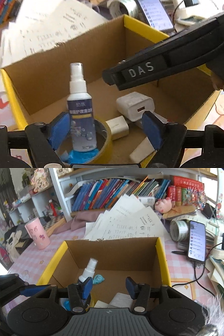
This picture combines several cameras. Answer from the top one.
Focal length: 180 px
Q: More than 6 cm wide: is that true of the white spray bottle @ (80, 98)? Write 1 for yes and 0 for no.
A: 0
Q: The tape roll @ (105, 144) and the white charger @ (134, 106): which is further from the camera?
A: The white charger.
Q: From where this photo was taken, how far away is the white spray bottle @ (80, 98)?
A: 22.6 cm.
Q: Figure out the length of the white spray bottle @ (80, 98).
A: 12.2 cm.
